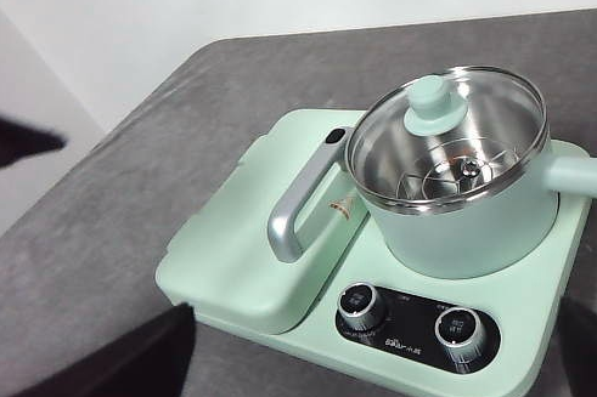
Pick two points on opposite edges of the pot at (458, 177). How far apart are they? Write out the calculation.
Real size ≈ 15.5 cm
Opposite edges: (424, 77), (496, 269)
Apparent size = sqrt((496 - 424)^2 + (269 - 77)^2) = 205 px
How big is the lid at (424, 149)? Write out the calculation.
Real size ≈ 15.3 cm
Opposite edges: (355, 179), (541, 99)
Apparent size = sqrt((541 - 355)^2 + (179 - 99)^2) = 202 px
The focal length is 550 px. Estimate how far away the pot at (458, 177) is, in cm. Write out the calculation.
Depth = focal length * real size / apparent size = 550 * 15.5 / 205 = 41.6 cm
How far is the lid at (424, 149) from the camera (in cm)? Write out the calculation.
Depth = focal length * real size / apparent size = 550 * 15.3 / 202 = 41.7 cm
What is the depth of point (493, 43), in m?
0.75
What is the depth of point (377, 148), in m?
0.46
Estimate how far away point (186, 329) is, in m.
0.12
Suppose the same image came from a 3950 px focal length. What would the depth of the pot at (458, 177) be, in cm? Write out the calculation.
Depth = focal length * real size / apparent size = 3950 * 15.5 / 205 = 298.7 cm
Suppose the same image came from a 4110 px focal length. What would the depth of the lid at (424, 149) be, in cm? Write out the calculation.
Depth = focal length * real size / apparent size = 4110 * 15.3 / 202 = 311.3 cm
